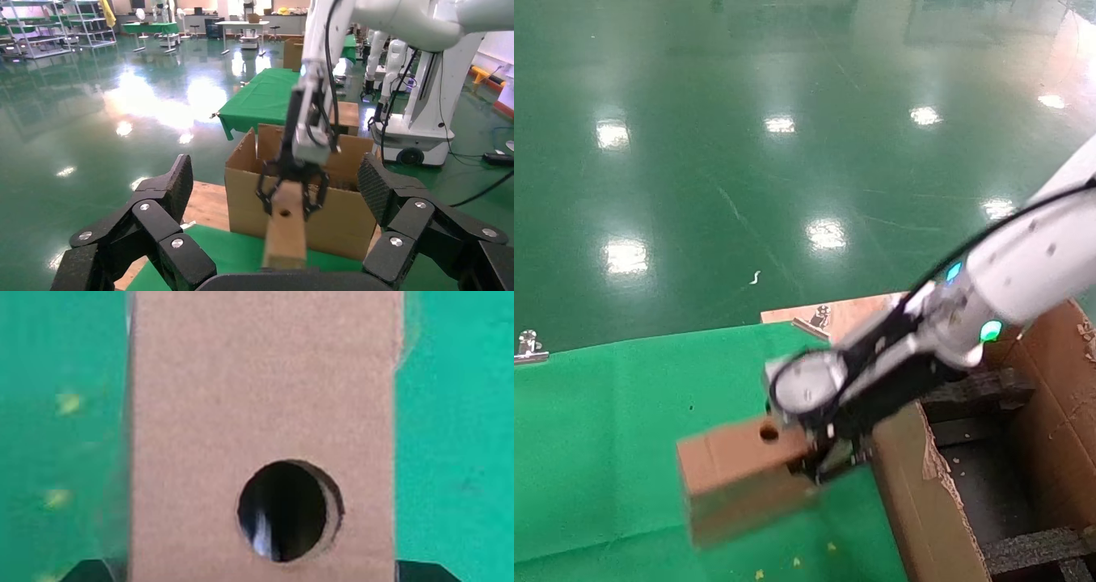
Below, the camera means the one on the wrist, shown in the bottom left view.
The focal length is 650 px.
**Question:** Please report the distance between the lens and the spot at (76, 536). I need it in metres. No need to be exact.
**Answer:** ~0.41m

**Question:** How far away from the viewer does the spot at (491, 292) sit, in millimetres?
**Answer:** ~506mm

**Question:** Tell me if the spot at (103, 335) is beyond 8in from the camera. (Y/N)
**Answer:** Y

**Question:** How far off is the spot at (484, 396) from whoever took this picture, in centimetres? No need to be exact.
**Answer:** ~49cm

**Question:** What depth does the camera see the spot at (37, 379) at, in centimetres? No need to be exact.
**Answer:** ~43cm

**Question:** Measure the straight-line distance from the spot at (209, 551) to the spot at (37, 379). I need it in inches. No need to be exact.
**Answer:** ~14in

